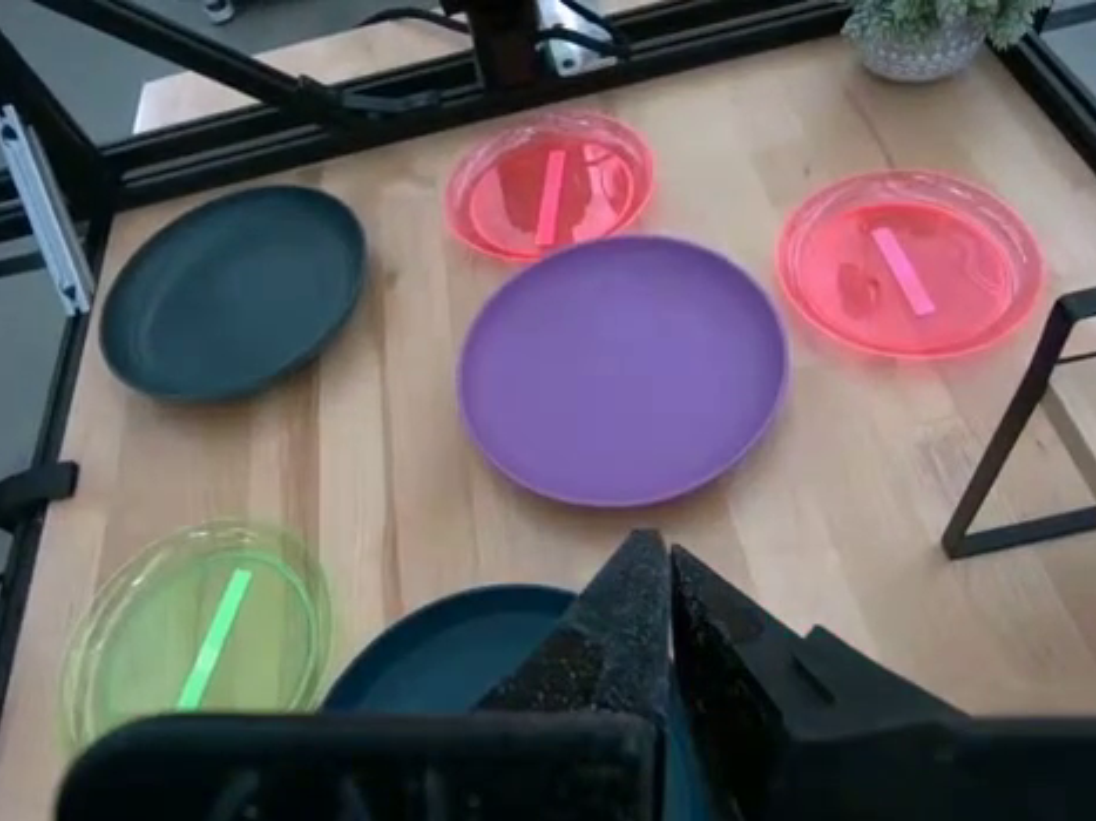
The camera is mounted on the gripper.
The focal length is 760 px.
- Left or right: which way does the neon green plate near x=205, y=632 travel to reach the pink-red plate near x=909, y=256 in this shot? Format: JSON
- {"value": "right"}
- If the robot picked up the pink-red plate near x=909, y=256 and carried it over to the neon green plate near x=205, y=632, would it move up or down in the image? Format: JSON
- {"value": "down"}
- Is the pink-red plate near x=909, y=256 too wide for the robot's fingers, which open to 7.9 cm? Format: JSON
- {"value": true}
